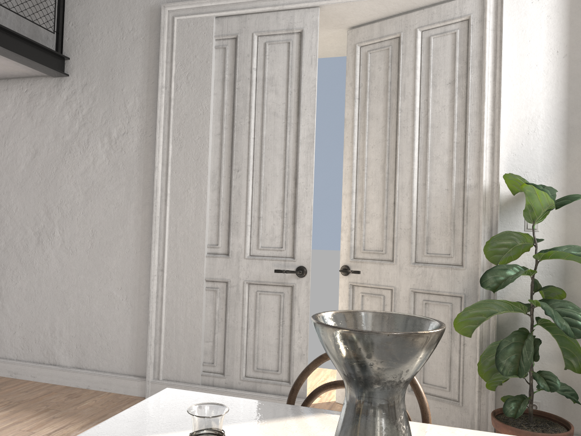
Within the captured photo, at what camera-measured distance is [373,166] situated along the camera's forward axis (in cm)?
364

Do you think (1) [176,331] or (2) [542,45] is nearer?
(2) [542,45]

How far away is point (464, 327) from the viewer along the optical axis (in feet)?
9.57

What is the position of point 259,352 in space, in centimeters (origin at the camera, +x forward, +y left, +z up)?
(354, 22, -91)

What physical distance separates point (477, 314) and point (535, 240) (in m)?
0.53

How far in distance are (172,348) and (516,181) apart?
2585 millimetres

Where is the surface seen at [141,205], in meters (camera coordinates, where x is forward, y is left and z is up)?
(3.81, 1.13, 0.13)

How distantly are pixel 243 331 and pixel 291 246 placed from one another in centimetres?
69

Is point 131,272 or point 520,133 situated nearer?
point 520,133

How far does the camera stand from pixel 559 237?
297cm

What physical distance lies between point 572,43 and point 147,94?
9.47 feet

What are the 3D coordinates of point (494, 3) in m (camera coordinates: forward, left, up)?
(3.12, -1.26, 1.35)

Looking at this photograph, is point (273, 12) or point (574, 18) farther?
point (273, 12)

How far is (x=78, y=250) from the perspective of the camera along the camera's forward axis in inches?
156

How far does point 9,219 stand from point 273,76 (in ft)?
8.21

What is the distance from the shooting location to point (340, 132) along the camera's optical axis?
43660 millimetres

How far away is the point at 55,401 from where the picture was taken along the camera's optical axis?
356 cm

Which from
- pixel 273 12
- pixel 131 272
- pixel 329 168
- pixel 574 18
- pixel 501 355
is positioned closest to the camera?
pixel 501 355

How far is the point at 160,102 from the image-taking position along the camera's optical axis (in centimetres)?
376

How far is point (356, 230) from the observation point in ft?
12.2

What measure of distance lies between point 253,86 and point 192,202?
0.95 metres

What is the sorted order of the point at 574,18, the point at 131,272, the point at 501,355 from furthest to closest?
the point at 131,272
the point at 574,18
the point at 501,355

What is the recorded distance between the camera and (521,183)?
9.41 ft
